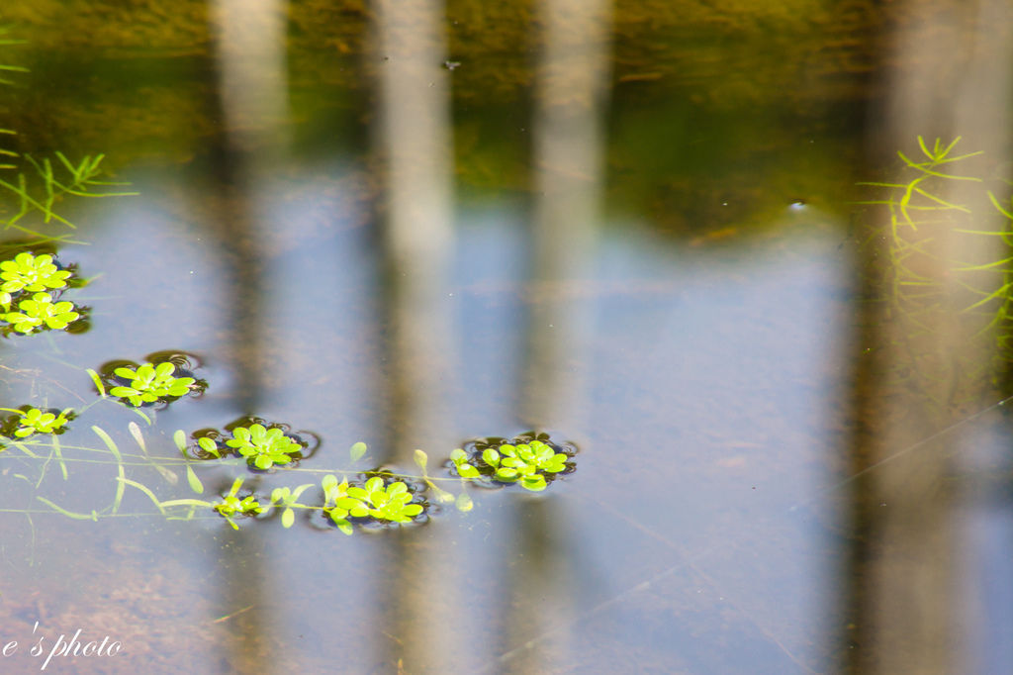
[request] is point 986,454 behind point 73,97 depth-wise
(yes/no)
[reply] no
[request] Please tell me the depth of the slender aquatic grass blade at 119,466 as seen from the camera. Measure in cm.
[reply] In camera coordinates, the slender aquatic grass blade at 119,466 has a depth of 31.7 centimeters.
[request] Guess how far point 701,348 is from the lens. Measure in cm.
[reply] Point 701,348 has a depth from the camera of 35.0 centimeters.
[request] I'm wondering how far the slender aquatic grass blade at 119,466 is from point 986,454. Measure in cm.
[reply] Straight-line distance, point 986,454 to the slender aquatic grass blade at 119,466: 20.3 centimeters.
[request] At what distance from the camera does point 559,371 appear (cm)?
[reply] From where the picture was taken, point 559,371 is about 34.4 centimeters away.
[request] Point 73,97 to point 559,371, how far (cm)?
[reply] Measured point to point, point 73,97 and point 559,371 are 18.0 centimeters apart.
